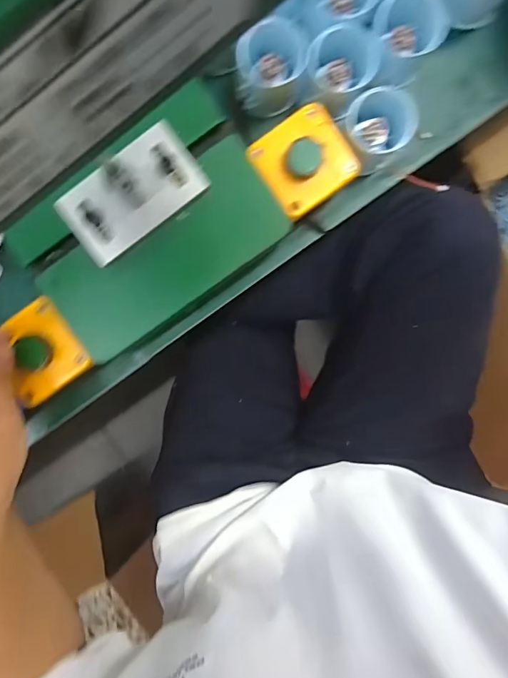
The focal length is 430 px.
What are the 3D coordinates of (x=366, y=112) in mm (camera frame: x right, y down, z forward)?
(97, -199, 383)

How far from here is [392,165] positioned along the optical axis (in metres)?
0.399

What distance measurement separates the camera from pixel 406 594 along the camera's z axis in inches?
10.83

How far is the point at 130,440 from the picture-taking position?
1.144 meters

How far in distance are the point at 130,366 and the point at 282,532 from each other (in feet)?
0.723

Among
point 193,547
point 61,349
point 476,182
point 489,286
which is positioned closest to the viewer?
point 61,349

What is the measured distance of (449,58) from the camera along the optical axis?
399mm

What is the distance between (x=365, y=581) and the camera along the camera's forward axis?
30.2 cm

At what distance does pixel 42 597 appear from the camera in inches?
13.50

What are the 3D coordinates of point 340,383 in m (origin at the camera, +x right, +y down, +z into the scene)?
(0.097, 0.051, 0.496)

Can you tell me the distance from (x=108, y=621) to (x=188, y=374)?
2.945 ft

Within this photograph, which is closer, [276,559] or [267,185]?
[267,185]

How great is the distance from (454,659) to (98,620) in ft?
3.714

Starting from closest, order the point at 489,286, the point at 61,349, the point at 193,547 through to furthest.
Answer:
the point at 61,349
the point at 489,286
the point at 193,547

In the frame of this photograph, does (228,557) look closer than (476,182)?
Yes

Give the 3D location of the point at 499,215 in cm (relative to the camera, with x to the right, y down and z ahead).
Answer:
(58.8, -29.8, 107.4)

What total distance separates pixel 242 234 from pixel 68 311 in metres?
0.151

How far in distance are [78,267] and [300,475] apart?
30.6 cm

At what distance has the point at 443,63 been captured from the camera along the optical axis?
0.399 meters

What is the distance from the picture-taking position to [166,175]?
314 millimetres

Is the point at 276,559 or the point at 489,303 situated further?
the point at 489,303

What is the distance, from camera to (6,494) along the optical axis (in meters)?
0.289

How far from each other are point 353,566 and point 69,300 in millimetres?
296
